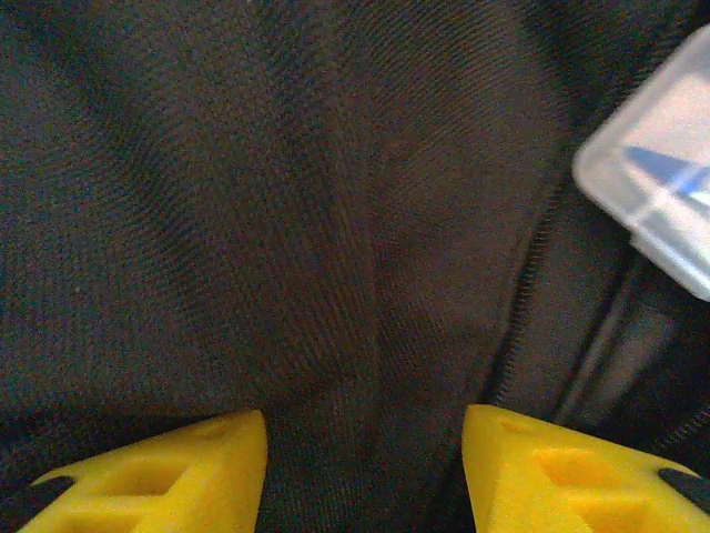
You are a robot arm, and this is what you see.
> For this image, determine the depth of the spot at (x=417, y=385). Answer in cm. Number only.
10.2
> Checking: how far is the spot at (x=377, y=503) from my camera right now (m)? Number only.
0.104
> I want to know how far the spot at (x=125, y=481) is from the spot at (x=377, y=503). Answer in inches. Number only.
2.4
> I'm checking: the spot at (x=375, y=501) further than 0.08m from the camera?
Yes
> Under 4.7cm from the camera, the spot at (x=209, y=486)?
No
